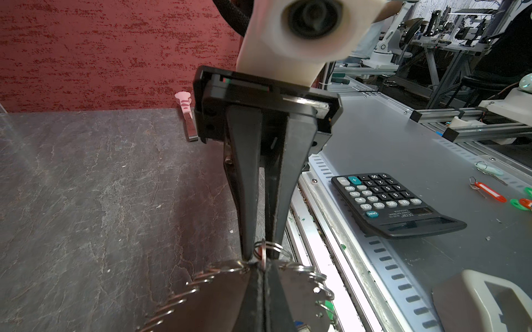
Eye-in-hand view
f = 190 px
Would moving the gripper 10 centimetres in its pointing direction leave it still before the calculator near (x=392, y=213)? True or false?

true

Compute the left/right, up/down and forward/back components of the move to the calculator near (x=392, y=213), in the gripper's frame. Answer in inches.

right: 7.4 inches; down: 3.6 inches; forward: 5.8 inches

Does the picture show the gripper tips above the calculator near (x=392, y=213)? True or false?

false

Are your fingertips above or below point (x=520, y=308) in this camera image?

above

